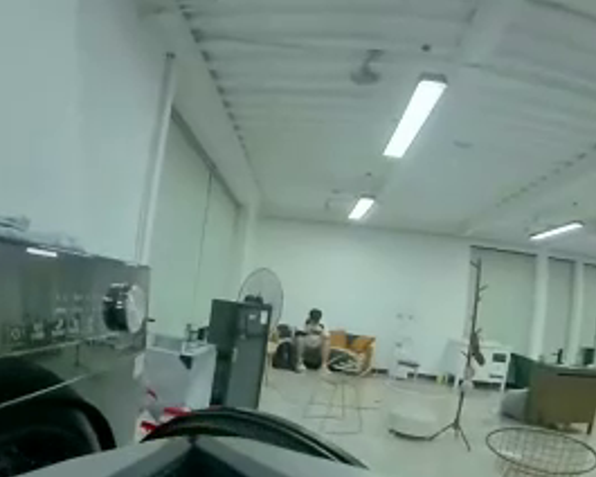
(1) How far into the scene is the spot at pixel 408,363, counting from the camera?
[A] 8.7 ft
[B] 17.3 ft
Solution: B
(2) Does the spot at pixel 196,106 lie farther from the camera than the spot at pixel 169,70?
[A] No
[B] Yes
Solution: B
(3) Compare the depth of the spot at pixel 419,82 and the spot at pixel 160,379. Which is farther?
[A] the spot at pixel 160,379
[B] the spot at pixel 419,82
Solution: B
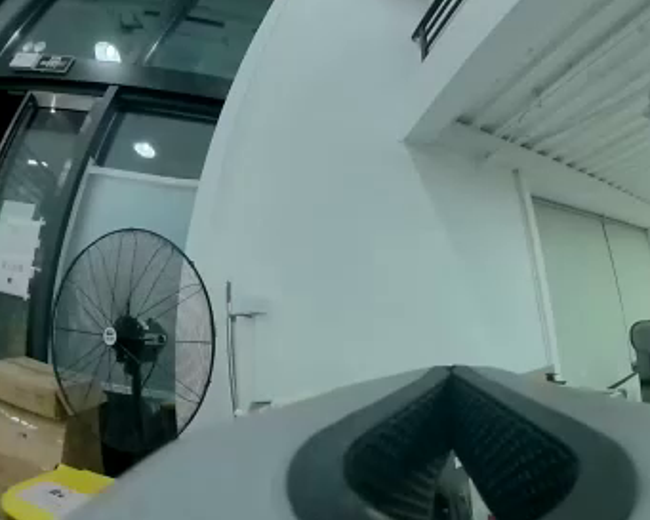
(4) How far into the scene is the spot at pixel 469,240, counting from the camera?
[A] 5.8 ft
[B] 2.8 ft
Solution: A
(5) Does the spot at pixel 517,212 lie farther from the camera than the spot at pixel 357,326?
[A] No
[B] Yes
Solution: B
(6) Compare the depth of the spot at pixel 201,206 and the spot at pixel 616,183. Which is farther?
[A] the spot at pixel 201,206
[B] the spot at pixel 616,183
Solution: B
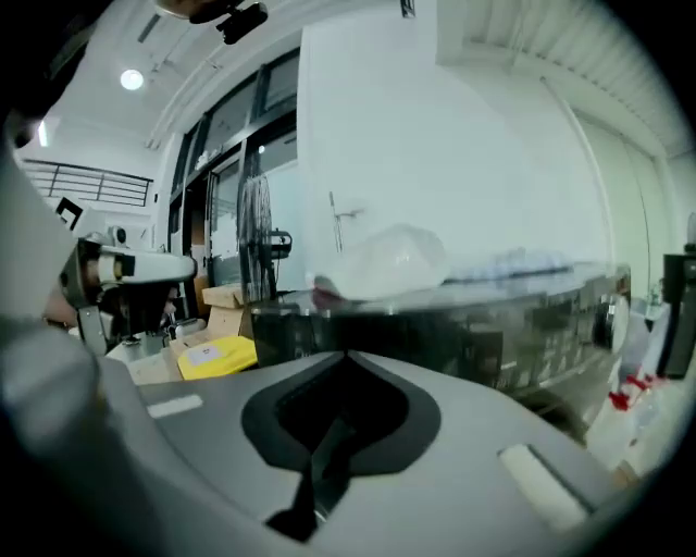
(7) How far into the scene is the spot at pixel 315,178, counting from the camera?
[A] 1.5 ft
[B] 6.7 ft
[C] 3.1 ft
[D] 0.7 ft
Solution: C
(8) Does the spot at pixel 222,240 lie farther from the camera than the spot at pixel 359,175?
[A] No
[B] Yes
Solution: B
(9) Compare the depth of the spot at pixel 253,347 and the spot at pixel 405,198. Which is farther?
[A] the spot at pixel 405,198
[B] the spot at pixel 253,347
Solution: A
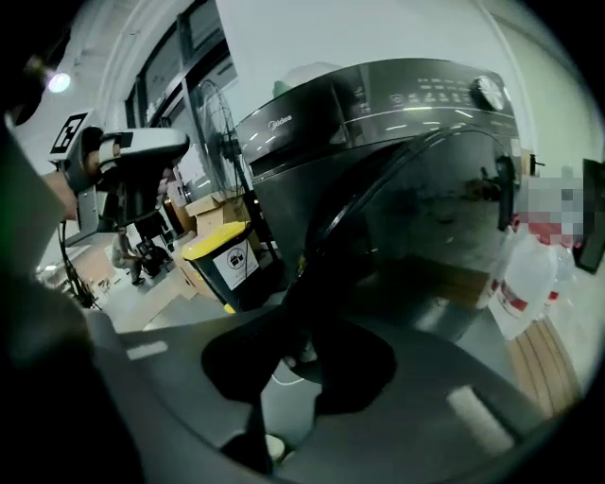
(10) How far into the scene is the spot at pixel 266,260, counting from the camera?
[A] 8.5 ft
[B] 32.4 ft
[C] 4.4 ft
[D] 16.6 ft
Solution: C
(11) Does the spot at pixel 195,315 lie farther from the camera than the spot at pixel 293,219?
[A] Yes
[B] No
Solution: A
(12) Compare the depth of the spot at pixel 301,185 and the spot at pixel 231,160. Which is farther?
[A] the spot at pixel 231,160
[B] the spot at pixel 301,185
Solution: A
